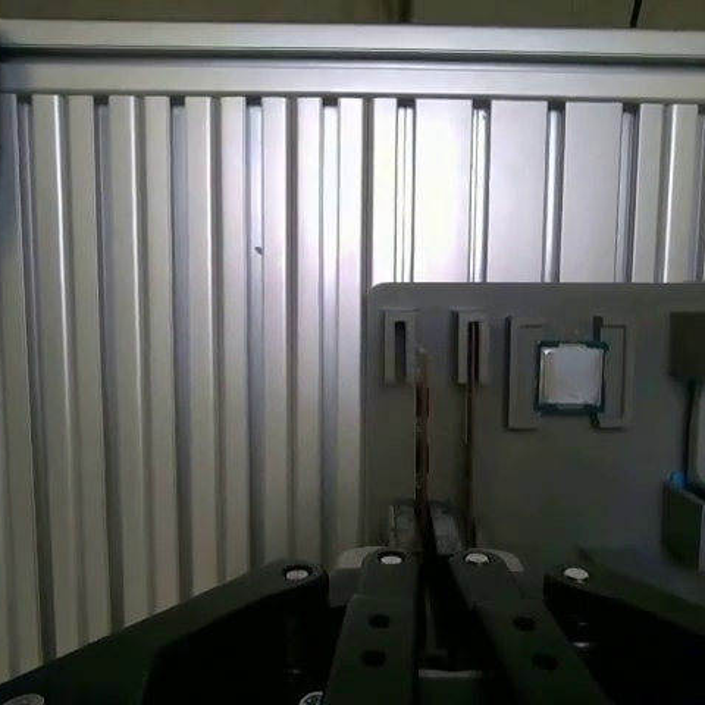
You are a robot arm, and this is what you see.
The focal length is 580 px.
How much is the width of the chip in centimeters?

3.2

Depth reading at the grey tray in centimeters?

31.0

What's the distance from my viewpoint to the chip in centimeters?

29.3

